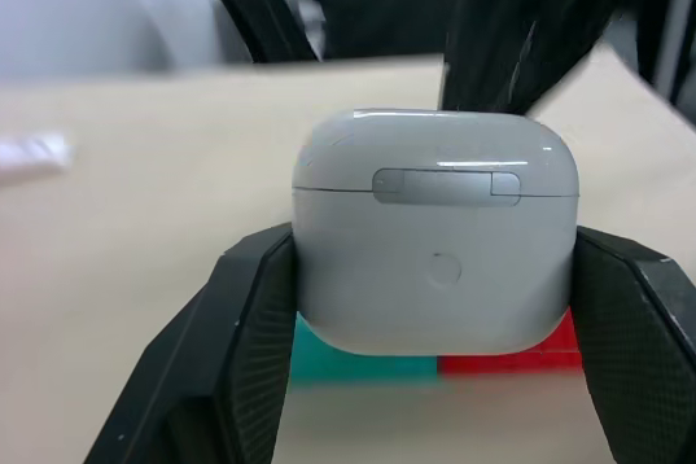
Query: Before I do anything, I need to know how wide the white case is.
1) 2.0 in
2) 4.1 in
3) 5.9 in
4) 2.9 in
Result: 1
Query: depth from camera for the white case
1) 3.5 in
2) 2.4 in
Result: 1
